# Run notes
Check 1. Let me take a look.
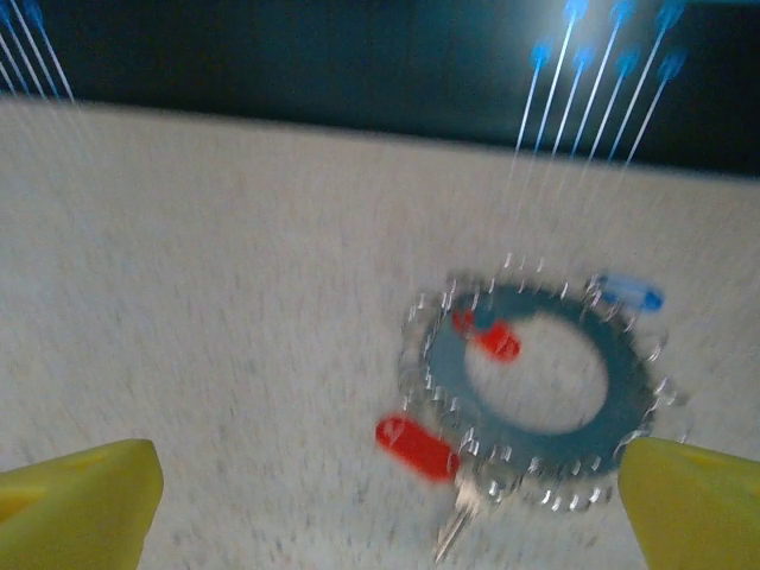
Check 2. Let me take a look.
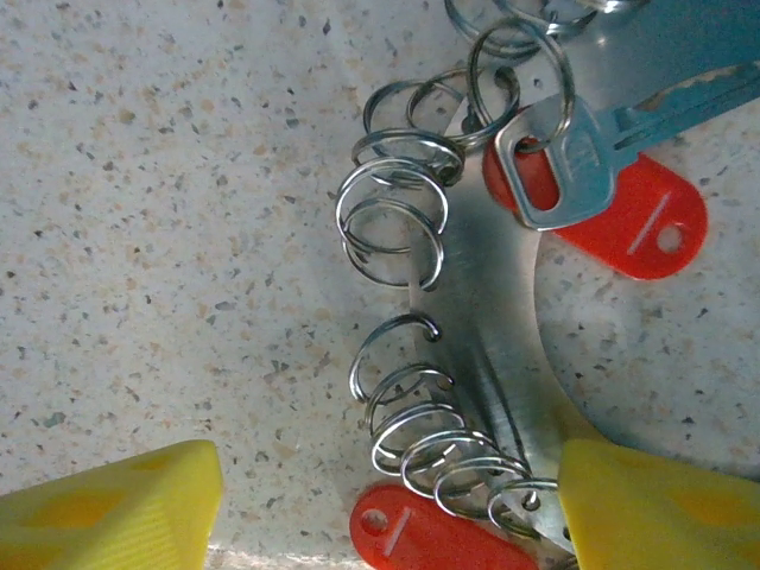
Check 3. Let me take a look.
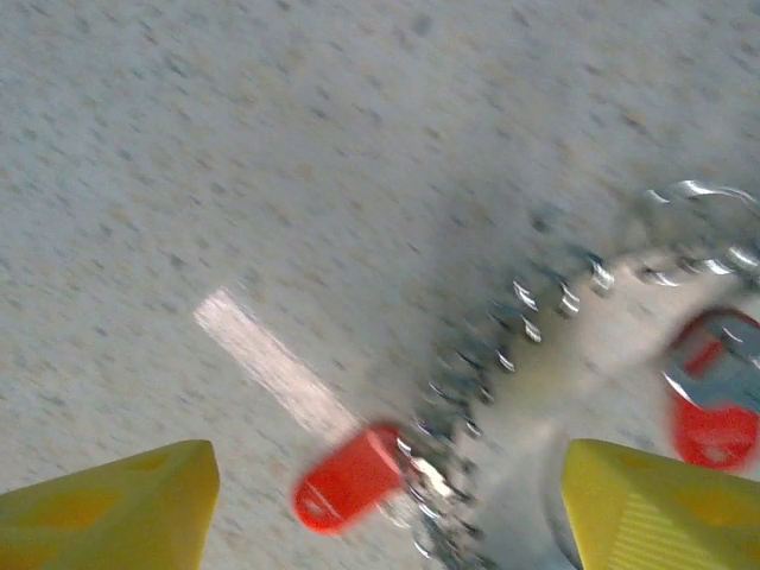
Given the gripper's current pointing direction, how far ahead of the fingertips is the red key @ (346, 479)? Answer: 4.0 cm
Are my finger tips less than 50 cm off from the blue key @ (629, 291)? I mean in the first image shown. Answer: Yep
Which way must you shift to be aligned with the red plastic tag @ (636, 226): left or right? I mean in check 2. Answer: Right
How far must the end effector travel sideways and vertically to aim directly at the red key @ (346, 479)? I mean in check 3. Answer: Left: 1.3 cm, down: 5.0 cm
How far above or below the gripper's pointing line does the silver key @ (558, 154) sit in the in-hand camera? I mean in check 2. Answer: Up: 5.5 cm
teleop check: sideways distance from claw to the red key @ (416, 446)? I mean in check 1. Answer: Right: 1.7 cm
